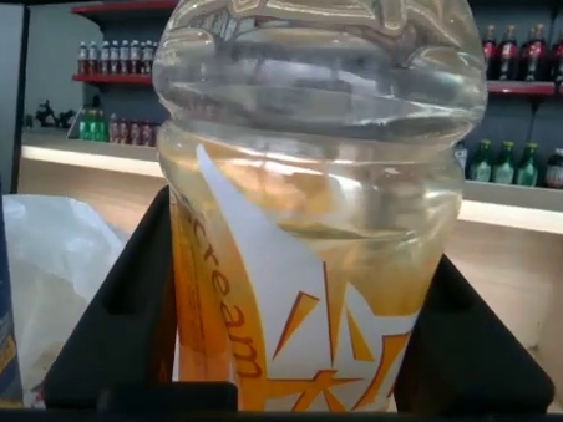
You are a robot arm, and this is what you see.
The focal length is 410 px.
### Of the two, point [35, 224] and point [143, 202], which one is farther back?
point [143, 202]

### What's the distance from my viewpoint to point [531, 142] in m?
1.56

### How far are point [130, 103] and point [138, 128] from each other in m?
0.15

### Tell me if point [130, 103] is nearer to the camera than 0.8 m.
No.

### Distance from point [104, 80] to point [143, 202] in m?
1.49

